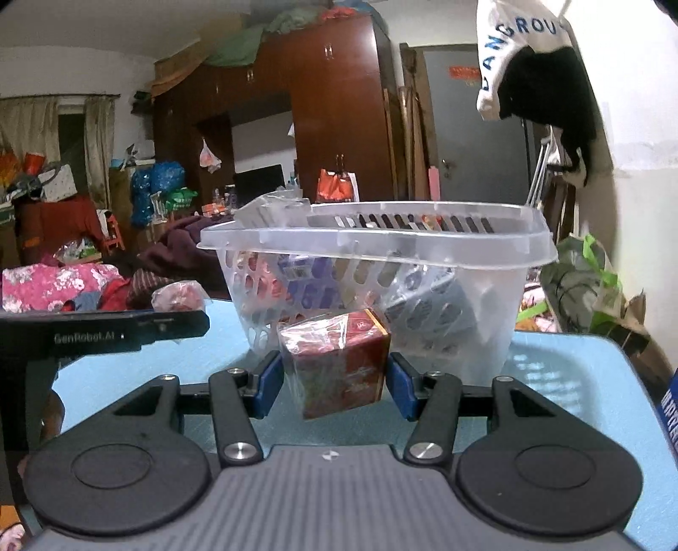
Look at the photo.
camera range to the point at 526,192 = 223.1 cm
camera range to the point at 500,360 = 18.1 cm
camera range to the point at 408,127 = 243.9 cm
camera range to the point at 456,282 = 15.7 cm
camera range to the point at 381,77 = 206.4 cm
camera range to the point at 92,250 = 237.3 cm
